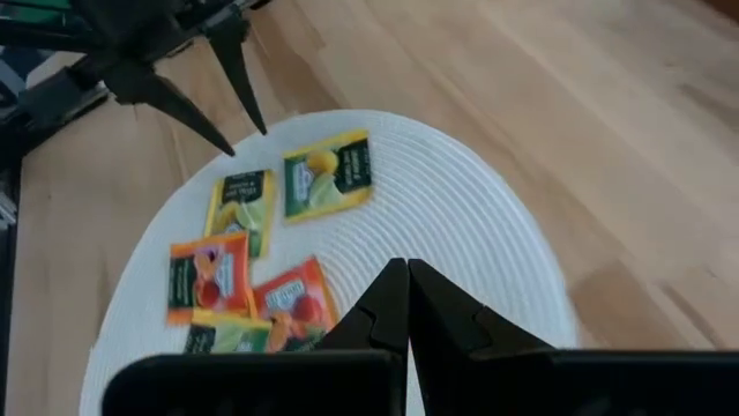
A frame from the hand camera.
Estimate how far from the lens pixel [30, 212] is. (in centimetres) 43.6 cm
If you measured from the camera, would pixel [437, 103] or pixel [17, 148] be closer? Pixel [437, 103]
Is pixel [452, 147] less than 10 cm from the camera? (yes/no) No
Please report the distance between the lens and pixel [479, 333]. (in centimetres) 6.3 cm
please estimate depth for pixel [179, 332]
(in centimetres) 28.8 cm
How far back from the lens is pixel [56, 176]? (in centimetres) 44.8 cm
